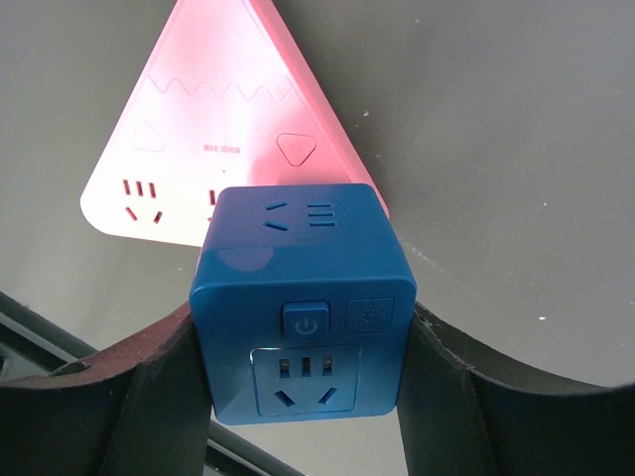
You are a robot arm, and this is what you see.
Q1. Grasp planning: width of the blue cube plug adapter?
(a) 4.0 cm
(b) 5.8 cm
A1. b

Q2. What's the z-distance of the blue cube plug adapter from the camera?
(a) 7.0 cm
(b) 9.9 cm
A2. b

